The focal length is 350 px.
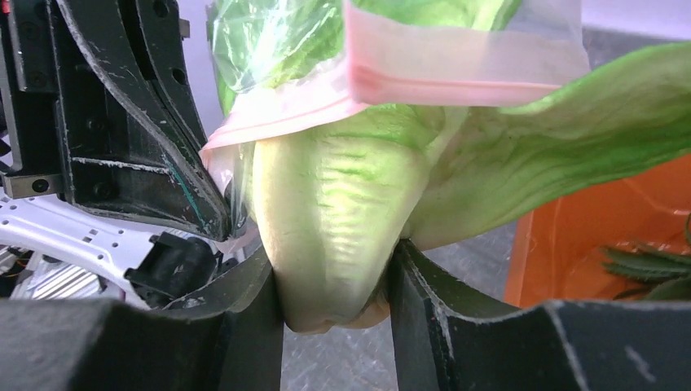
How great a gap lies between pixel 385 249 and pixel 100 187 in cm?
13.7

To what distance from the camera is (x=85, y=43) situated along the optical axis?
13.5 centimetres

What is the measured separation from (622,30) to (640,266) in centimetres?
49.4

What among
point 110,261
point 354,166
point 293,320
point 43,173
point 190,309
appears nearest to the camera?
point 190,309

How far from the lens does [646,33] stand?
53.0 centimetres

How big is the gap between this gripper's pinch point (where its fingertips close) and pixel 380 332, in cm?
27.2

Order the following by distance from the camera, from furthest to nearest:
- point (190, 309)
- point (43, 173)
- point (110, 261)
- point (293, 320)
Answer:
point (110, 261), point (43, 173), point (293, 320), point (190, 309)

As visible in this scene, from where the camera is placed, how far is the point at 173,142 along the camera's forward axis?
0.140 metres

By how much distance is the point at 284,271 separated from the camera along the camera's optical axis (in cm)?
10.5

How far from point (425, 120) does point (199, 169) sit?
0.094 m

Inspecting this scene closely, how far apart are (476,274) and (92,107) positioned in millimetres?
365

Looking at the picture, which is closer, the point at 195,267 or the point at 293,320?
the point at 293,320

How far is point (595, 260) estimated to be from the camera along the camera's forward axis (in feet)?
1.010

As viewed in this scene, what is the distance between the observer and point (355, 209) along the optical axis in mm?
94

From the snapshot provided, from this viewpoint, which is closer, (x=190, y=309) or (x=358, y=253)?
(x=190, y=309)

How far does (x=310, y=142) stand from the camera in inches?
3.56

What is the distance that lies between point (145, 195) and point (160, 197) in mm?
11

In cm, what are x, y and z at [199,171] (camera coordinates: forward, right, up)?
(13.8, -5.7, 1.0)

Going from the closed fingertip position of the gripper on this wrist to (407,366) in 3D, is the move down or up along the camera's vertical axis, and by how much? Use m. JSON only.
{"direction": "down", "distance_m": 0.035}

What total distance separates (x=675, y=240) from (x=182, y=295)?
463 millimetres

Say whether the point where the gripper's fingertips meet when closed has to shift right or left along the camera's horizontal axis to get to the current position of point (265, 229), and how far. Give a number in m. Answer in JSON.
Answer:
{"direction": "left", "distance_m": 0.021}

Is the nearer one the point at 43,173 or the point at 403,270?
the point at 403,270

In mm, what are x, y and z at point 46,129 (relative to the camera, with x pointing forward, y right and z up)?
(154, -131, 30)

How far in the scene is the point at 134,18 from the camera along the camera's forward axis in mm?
156

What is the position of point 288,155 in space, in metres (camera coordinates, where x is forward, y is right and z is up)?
(0.092, -0.014, 0.011)

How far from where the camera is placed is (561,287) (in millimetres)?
307

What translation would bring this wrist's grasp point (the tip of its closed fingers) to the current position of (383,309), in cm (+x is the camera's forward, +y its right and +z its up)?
(-2.3, 1.6, -2.4)
